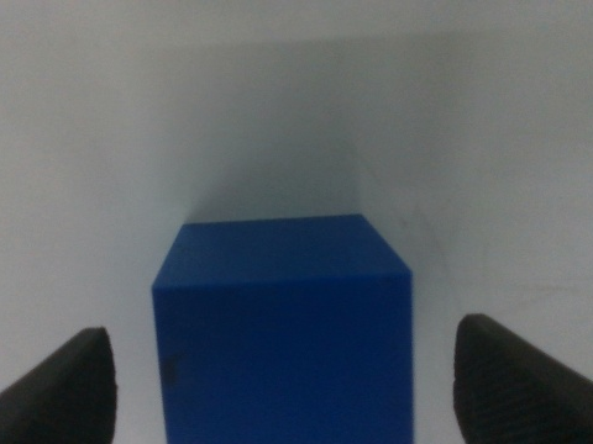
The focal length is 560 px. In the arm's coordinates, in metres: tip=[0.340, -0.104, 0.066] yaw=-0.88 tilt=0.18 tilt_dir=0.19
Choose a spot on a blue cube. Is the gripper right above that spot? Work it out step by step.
Blue cube: at (284, 284)
Spot straight below the gripper: (290, 367)
Error right in the picture: about -0.002 m
Error up in the picture: about 0.023 m
Picture right, in the arm's axes = (cos(yaw), sin(yaw)) = (cos(-0.88), sin(-0.88)) = (0.637, -0.771)
Picture up, in the arm's axes = (-sin(yaw), cos(yaw)) = (0.771, 0.637)
Move = error right * picture right + error up * picture up = -0.002 * (0.637, -0.771) + 0.023 * (0.771, 0.637) = (0.016, 0.016) m
New position = tip + move = (0.340, -0.104) + (0.016, 0.016) = (0.356, -0.088) m
Length of the move = sqrt(0.016^2 + 0.016^2) = 0.023 m
Lined up (within 0.02 m)? 0.023 >= 0.02, so no
